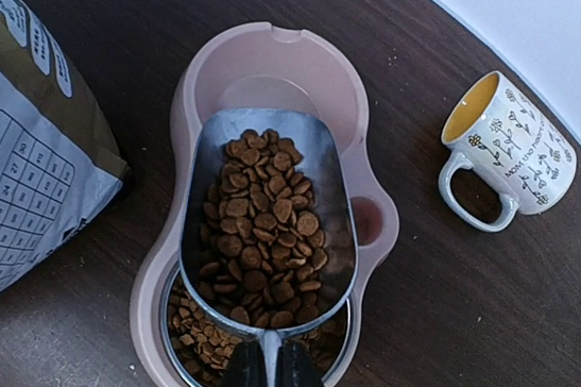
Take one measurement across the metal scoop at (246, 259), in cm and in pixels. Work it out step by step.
Physical size ≈ 5.6 cm
Opposite edges: (180, 249), (353, 277)
Size in pixels = √((353 − 180)² + (277 − 249)²) = 175 px
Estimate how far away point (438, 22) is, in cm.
39.5
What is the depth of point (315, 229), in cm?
13.3
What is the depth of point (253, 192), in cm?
14.1
